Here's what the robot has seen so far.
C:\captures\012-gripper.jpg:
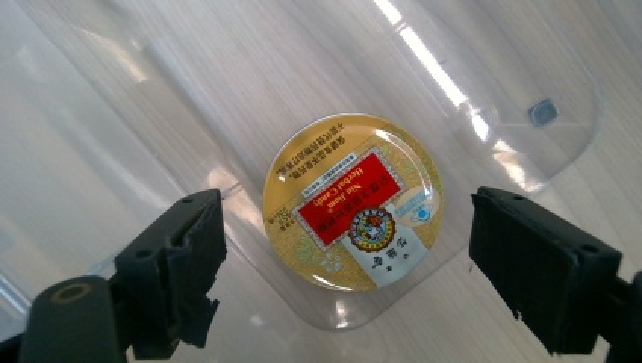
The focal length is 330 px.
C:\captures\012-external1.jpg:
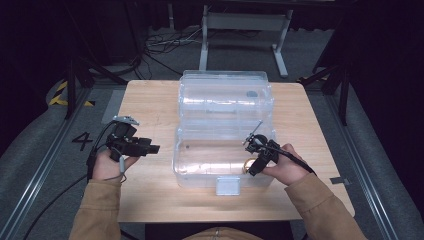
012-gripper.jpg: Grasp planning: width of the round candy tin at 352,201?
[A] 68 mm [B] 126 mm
A
